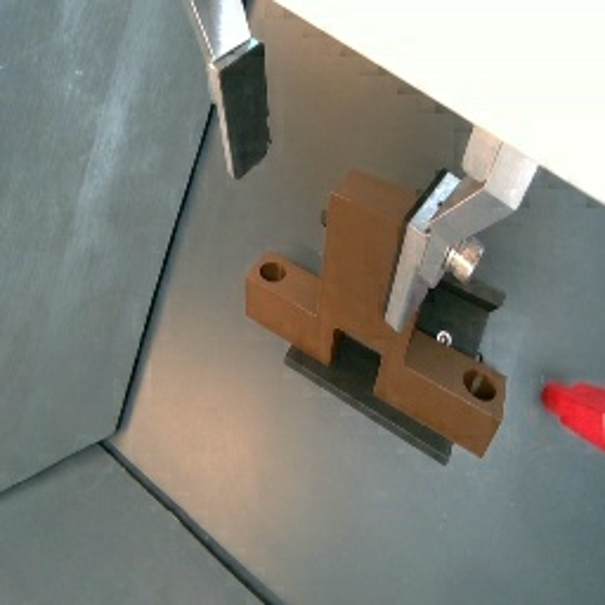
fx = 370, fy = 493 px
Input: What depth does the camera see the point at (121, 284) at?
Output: 33.5 centimetres, roughly.
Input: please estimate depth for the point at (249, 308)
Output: Depth: 28.3 centimetres.
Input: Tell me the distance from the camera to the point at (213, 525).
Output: About 32.2 centimetres.
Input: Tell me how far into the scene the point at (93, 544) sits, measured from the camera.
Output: Its depth is about 31.2 centimetres.
